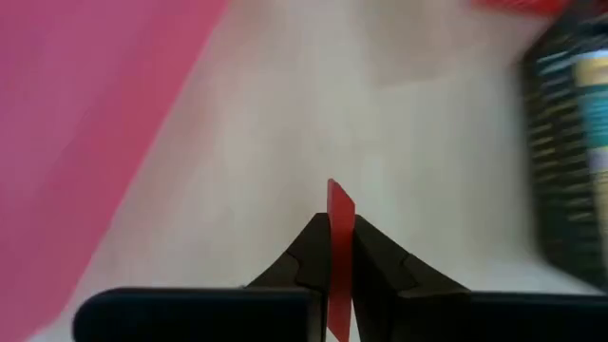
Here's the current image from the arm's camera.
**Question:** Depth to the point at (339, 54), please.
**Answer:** about 19.2 cm

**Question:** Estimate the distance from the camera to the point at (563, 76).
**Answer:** about 16.4 cm

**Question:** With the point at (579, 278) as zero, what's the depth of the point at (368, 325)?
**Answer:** about -8.6 cm

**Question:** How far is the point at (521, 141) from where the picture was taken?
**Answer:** about 19.6 cm

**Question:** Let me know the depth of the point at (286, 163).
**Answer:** about 18.3 cm

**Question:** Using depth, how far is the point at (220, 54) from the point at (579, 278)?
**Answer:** about 23.4 cm

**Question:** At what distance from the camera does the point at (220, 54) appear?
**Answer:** about 18.4 cm

